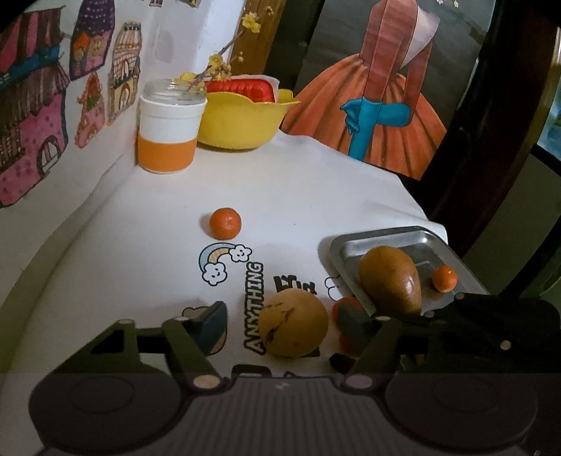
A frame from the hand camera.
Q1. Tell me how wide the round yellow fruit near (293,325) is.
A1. 4.6 centimeters

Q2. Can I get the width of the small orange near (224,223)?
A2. 2.9 centimeters

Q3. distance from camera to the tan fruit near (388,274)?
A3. 20.5 centimeters

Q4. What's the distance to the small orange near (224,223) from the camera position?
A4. 22.7 centimeters

